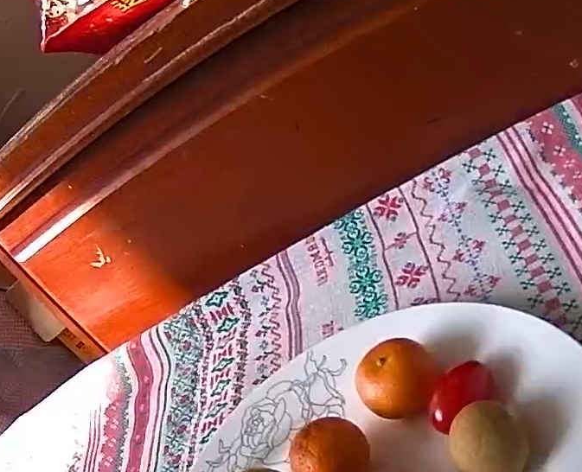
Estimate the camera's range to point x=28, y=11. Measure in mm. 746mm
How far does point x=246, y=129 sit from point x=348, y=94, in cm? 6.0cm
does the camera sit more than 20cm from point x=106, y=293 Yep
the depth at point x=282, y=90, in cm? 34.9cm
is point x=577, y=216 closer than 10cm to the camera Nope
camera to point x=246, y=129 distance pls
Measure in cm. 36.2cm
